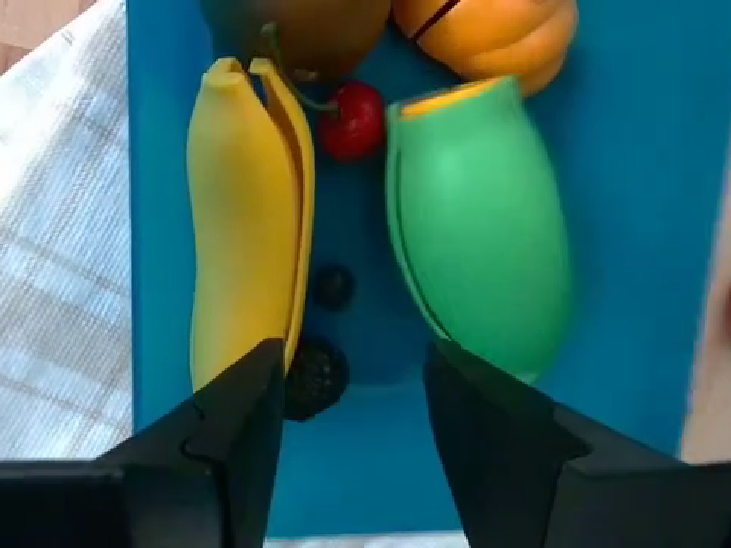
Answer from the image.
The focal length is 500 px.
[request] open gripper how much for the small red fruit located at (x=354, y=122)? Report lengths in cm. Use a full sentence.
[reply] To fit around the small red fruit located at (x=354, y=122), the fingers should spread 1.8cm.
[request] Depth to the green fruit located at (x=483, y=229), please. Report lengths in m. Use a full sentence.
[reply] Relative to the camera, the green fruit located at (x=483, y=229) sits at a depth of 0.126m.
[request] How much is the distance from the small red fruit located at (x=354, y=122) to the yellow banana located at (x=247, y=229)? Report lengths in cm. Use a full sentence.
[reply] The small red fruit located at (x=354, y=122) and the yellow banana located at (x=247, y=229) are 4.5cm apart.
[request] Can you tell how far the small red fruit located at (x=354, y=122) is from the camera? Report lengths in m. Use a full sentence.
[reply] In camera coordinates, the small red fruit located at (x=354, y=122) has a depth of 0.140m.
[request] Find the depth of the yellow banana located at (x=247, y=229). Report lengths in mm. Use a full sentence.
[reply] The yellow banana located at (x=247, y=229) sits 126mm from the camera.
